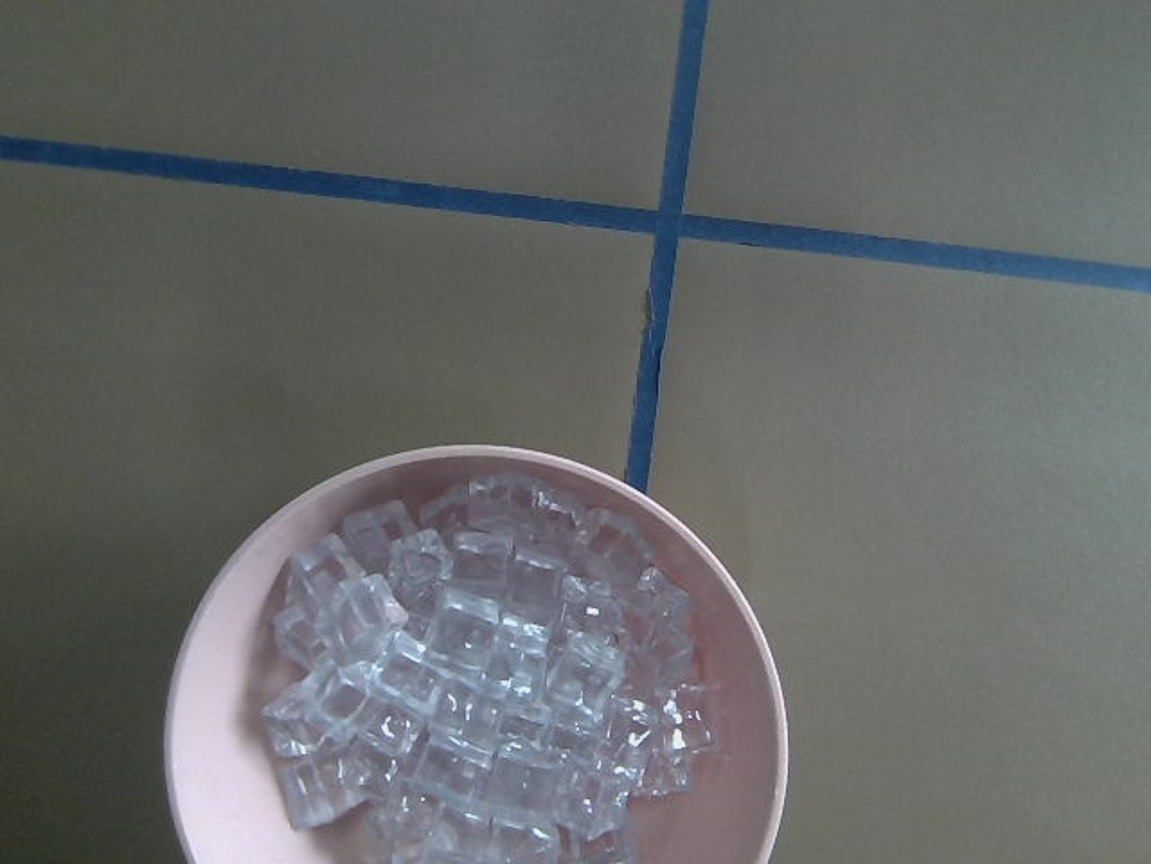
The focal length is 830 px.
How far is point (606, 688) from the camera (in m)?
0.299
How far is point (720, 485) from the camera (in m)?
0.363
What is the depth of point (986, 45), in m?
0.352
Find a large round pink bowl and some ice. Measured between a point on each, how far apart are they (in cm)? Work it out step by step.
Large round pink bowl: pixel (229, 666), depth ≈ 29.7 cm
Ice: pixel (321, 791), depth ≈ 31.9 cm
Gap in the image plane ≈ 6.0 cm
Depth gap = 31.9 − 29.7 = 2.2 cm
Distance = √(gap in the image plane² + depth gap²) = √(6.0² + 2.2²) = 6.4 cm
